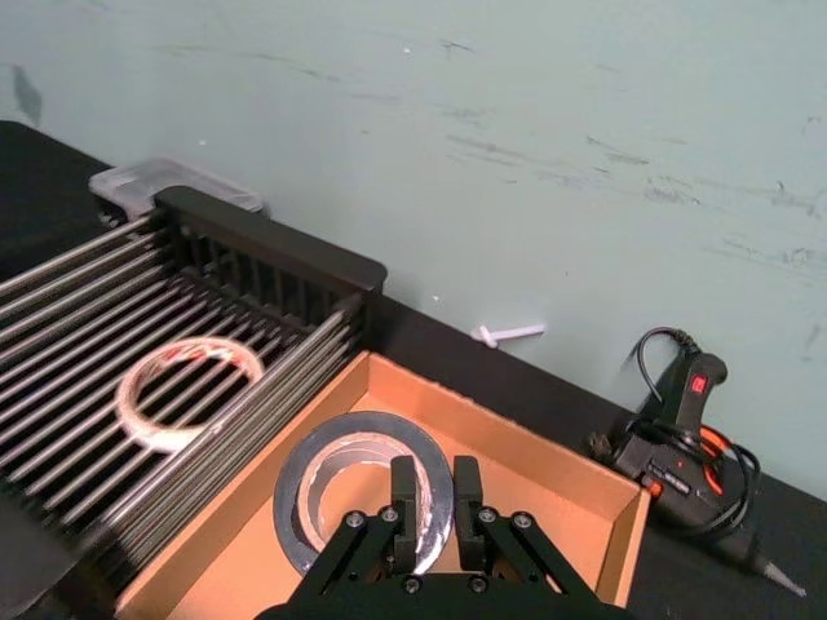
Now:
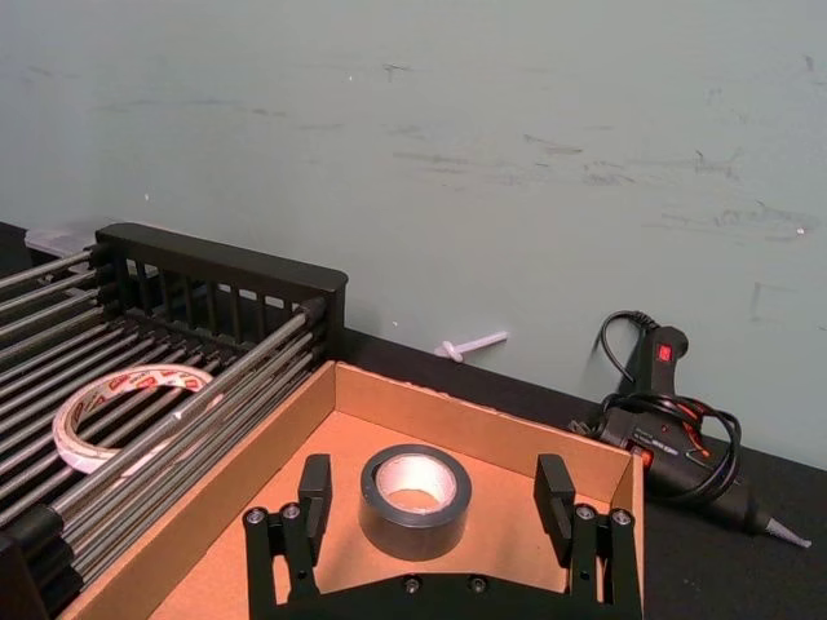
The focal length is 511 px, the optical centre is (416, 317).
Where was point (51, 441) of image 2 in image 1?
[113, 410]
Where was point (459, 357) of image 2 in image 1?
[494, 343]
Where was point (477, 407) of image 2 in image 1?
[499, 418]
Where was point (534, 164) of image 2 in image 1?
[592, 169]
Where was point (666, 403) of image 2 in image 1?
[686, 439]
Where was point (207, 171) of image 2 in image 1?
[259, 126]
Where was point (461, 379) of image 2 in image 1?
[492, 369]
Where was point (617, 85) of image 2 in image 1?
[697, 98]
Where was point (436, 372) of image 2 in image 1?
[468, 357]
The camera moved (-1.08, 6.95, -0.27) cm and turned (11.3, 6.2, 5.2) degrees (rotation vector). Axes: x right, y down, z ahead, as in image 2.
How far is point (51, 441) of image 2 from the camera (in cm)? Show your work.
In image 1: (113, 410)
Lens distortion: small
Without the rotation = (113, 410) rotated by (-11.3, -6.2, -5.2) degrees = (25, 566)
Parallax in y = 566 - 441 = 125 px
Pixels from centre = 566 - 317 = 249 px
Depth = (focal length * move down - pixels from centre * move ahead) / parallax = (511 * 6.95 - 249 * (-0.27)) / 125 = (3551.45 - (-67.23)) / 125 = 3618.68 / 125 = 28.9 cm
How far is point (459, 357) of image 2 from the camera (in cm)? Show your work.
In image 1: (494, 343)
Lens distortion: small
Without the rotation = (494, 343) rotated by (-11.3, -6.2, -5.2) degrees = (446, 441)
Parallax in y = 441 - 357 = 84 px
Pixels from centre = 441 - 317 = 124 px
Depth = (focal length * move down - pixels from centre * move ahead) / parallax = (511 * 6.95 - 124 * (-0.27)) / 84 = (3551.45 - (-33.48)) / 84 = 3584.93 / 84 = 42.7 cm
